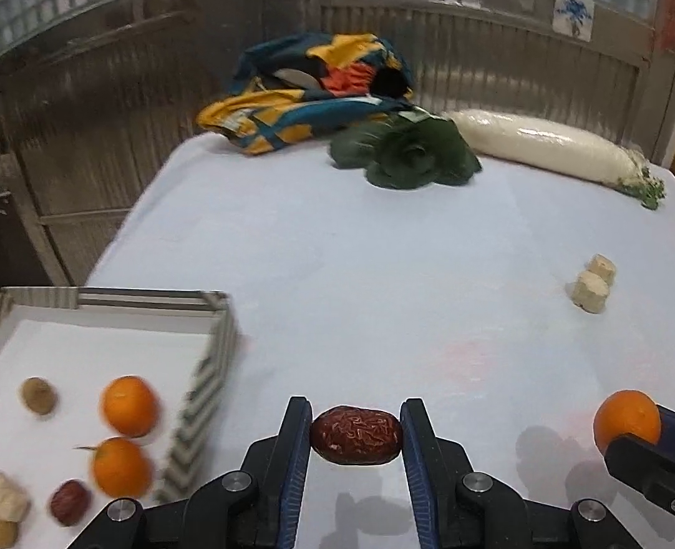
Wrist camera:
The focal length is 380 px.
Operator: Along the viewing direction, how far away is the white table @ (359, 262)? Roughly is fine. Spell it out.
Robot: three hundred millimetres
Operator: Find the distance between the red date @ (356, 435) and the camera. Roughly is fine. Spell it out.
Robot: one hundred five millimetres
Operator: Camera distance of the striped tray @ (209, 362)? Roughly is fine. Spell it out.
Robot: one hundred eighty-nine millimetres
